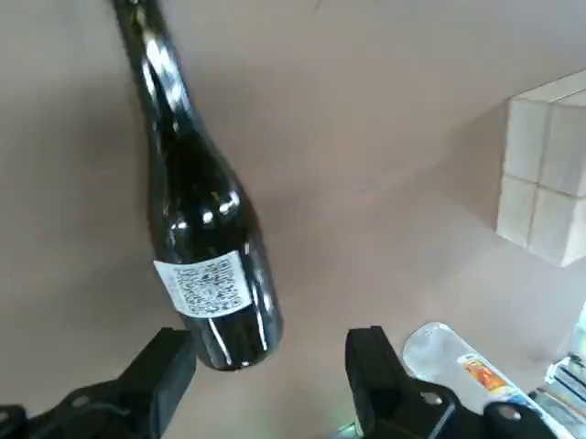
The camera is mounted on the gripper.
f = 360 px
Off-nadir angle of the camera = 34 deg
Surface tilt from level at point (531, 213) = 88 deg
